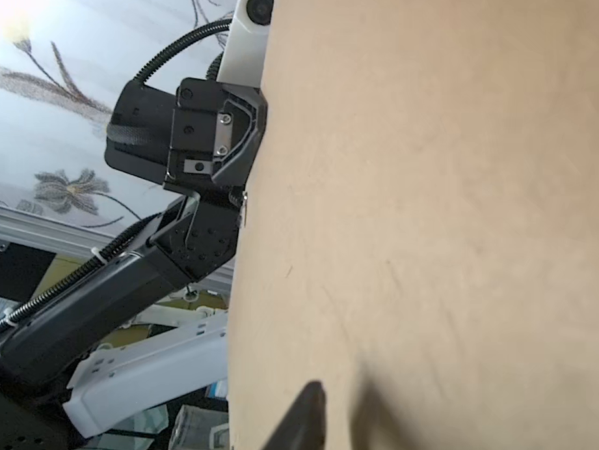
Prompt: What's the depth to the point at column 114, row 56, in mm? Just the number.
Response: 707

Prompt: From the camera's point of view, is the point at column 439, row 130 or the point at column 118, row 12 farther away?
Response: point at column 118, row 12

Prompt: How far apart are the point at column 438, row 391 and the point at column 114, row 56 in real space, point to point, in mm? Just the number.
Response: 736

Prompt: Q: distance between the point at column 118, row 12 and the point at column 101, row 402, in mm? Just the number.
Response: 470

Prompt: Guess how far the point at column 438, row 391 is from the lens. Report lengths in mm. Just the number.
Response: 80

Prompt: Which is the closer of the two, the point at column 114, row 418 or the point at column 199, row 264?
Response: point at column 199, row 264

Prompt: Give me the range from the camera to the point at column 101, row 402. Report lengths in mm. Just the number.
Response: 495

